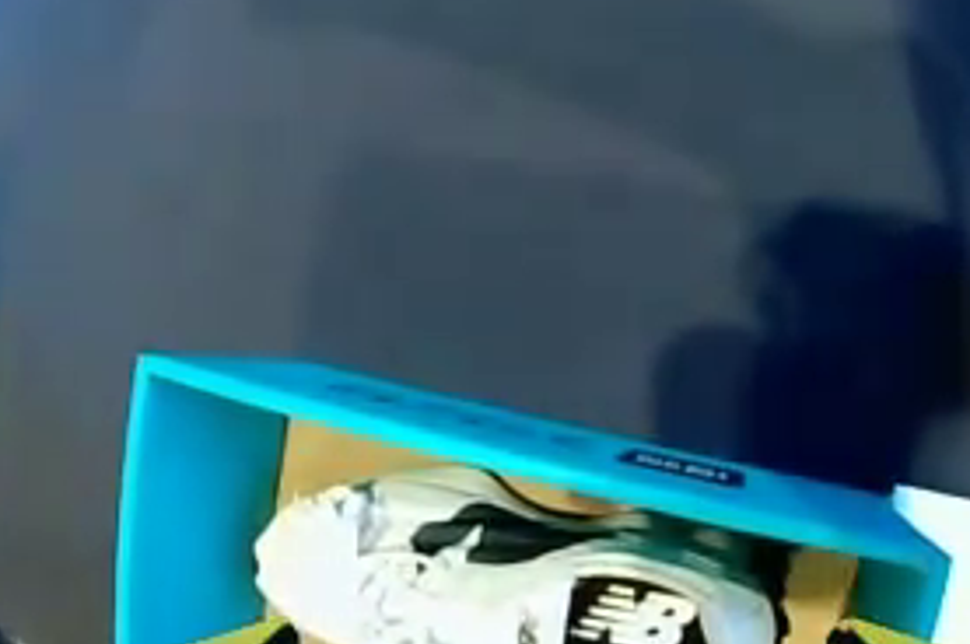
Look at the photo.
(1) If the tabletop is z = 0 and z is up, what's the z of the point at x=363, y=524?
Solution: about 72 millimeters
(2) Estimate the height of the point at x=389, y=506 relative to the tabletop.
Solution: about 59 millimeters
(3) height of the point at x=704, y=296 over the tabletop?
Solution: about 0 millimeters
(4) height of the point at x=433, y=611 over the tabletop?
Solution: about 93 millimeters
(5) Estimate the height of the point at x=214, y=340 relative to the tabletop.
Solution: about 0 millimeters
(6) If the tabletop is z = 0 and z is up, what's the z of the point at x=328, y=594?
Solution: about 79 millimeters
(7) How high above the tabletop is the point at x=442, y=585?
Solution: about 91 millimeters
